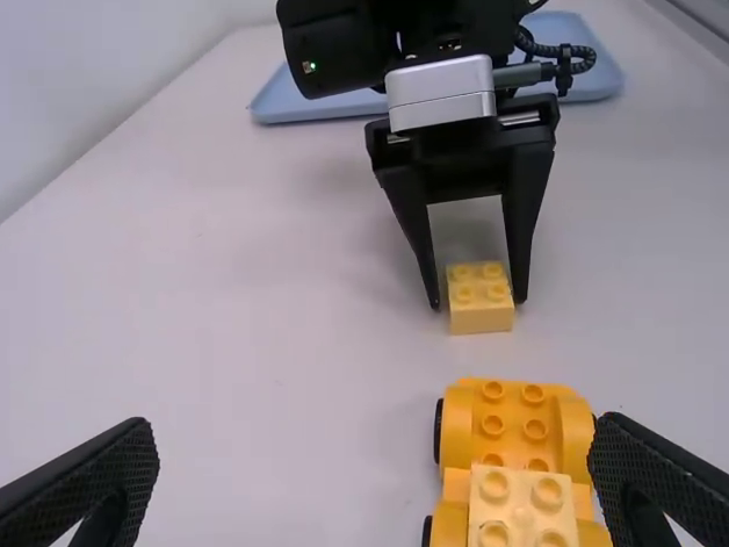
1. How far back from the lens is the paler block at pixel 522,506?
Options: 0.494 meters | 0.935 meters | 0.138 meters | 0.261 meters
0.138 meters
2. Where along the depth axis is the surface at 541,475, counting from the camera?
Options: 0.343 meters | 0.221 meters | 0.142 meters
0.142 meters
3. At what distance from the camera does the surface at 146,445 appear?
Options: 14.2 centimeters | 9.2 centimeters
9.2 centimeters
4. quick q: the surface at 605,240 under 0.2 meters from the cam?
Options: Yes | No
No
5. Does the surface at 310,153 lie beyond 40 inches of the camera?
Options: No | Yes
No
